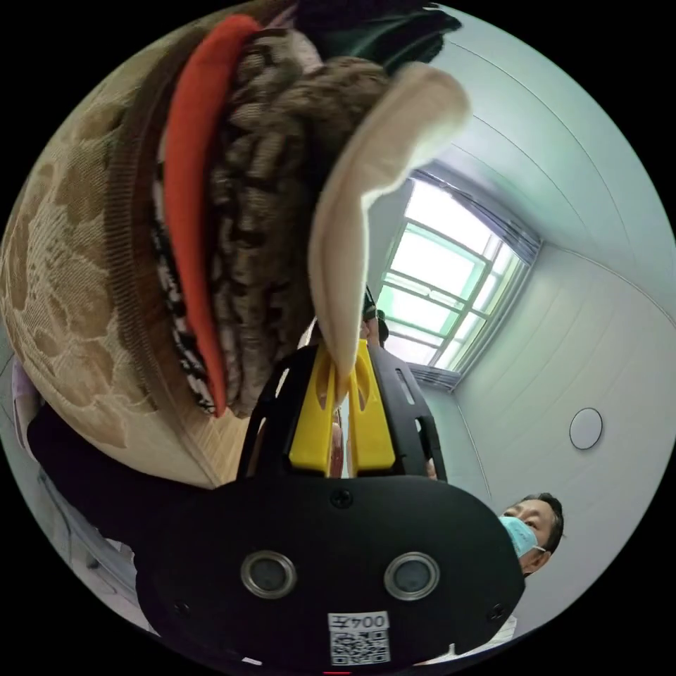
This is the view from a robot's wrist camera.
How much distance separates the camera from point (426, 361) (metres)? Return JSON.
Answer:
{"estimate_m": 3.54}
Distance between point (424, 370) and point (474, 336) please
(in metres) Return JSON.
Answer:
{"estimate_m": 1.15}
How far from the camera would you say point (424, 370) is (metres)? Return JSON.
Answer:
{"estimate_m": 3.44}
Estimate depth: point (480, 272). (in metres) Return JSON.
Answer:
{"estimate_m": 2.49}
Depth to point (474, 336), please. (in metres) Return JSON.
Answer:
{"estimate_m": 3.16}
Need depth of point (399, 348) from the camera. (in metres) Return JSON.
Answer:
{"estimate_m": 3.40}
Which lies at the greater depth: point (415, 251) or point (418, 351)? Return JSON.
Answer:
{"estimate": "point (418, 351)"}
